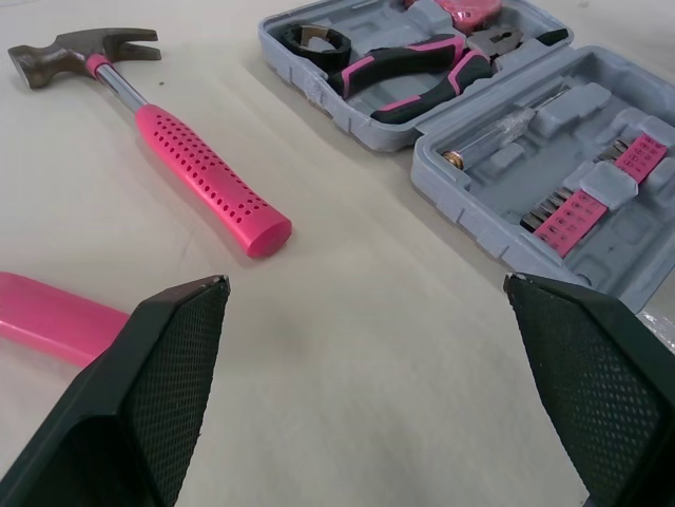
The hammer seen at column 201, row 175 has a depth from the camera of 18.5 centimetres.
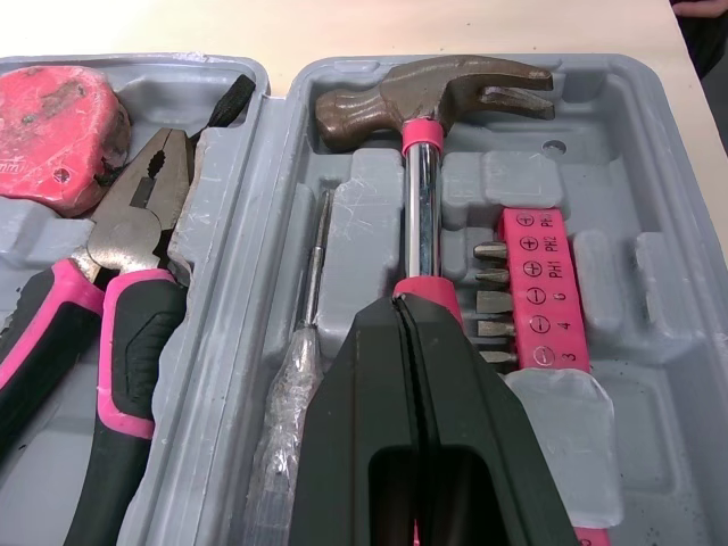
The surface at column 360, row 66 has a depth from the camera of 15.4 centimetres.
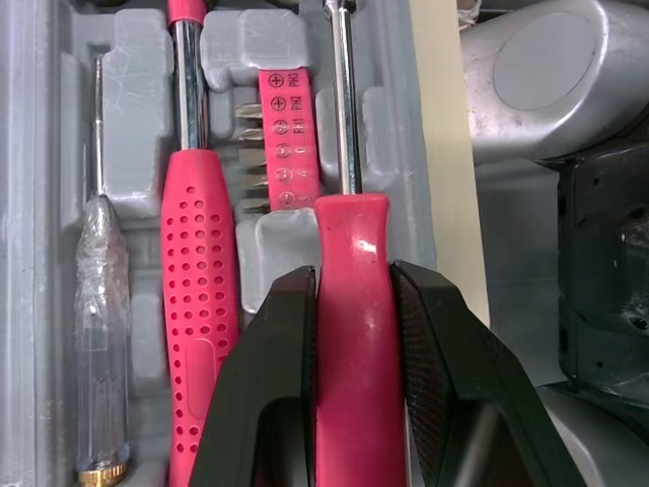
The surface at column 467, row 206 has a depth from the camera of 14.6 centimetres.
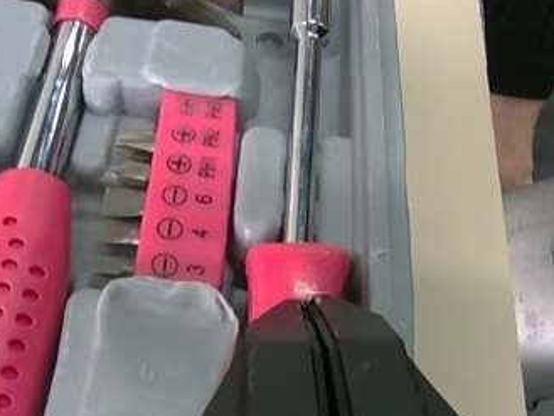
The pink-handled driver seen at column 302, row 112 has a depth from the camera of 13.8 centimetres.
